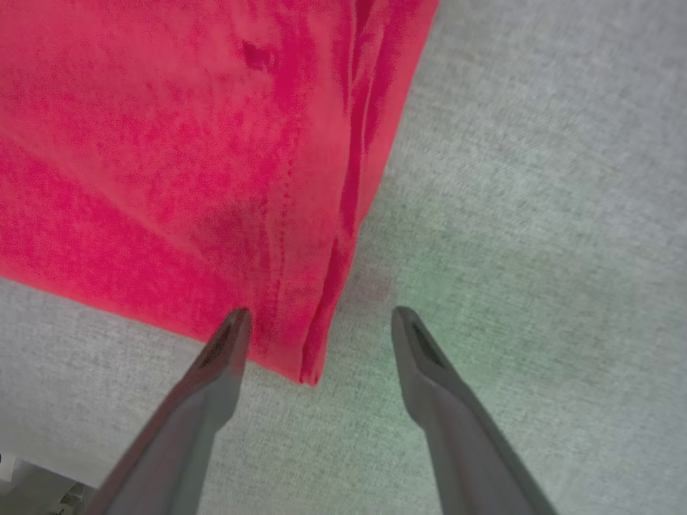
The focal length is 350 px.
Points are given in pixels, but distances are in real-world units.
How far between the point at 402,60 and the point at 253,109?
4.0cm

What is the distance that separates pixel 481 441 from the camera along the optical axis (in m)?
0.07

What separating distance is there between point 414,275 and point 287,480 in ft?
0.27

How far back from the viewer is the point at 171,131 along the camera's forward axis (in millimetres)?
92

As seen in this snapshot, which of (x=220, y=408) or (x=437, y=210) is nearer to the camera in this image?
(x=220, y=408)

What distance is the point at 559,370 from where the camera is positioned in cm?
11.3

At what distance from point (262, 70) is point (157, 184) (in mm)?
43

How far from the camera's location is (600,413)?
117mm

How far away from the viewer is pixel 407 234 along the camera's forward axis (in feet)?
0.33

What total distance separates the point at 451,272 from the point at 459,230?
0.041 feet

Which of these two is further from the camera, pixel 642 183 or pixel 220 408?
pixel 642 183

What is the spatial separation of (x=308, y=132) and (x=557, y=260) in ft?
0.26

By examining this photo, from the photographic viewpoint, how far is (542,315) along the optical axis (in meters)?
0.11

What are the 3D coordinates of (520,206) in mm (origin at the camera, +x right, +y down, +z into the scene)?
(49, -14, 102)

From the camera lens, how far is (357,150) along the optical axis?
9.3 cm

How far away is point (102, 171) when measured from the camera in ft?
0.30

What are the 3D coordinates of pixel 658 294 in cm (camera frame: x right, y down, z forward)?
(9.3, 1.1, 11.0)

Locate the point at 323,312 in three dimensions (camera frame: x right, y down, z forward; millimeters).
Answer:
(-6, 16, 104)

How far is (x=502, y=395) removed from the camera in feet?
0.37

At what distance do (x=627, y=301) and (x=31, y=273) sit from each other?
7.23 inches

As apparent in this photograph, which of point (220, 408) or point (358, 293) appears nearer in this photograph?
point (220, 408)
